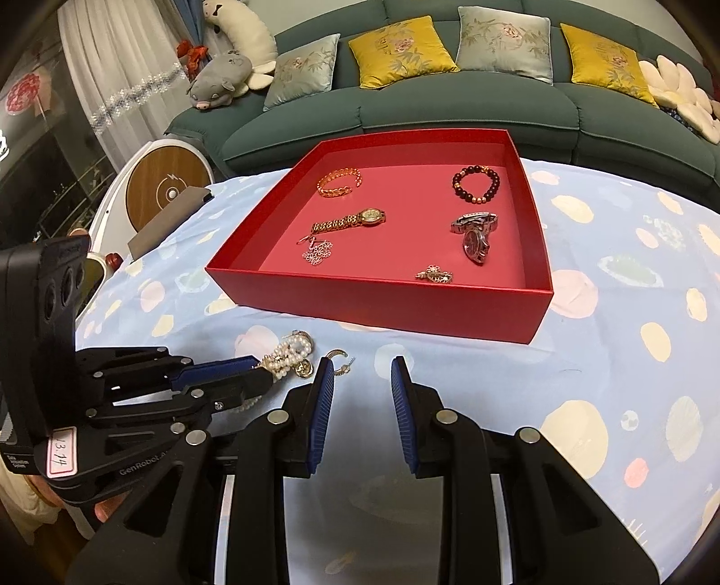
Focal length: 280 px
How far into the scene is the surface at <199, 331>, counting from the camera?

about 22.7 cm

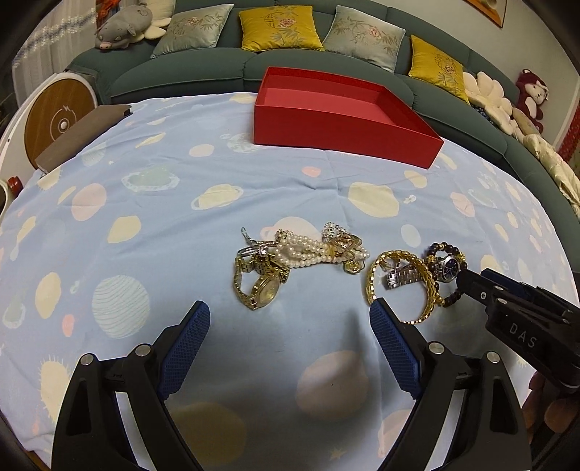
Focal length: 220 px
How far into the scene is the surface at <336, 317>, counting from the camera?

about 13.7 cm

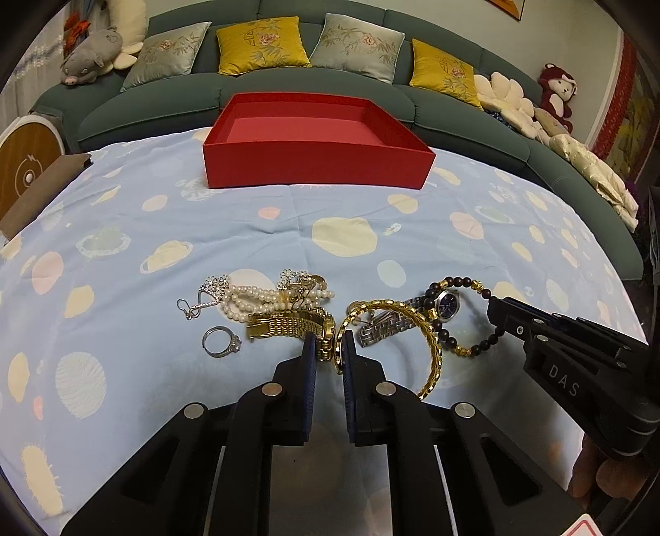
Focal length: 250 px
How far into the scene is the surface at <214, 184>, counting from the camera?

about 22.0 cm

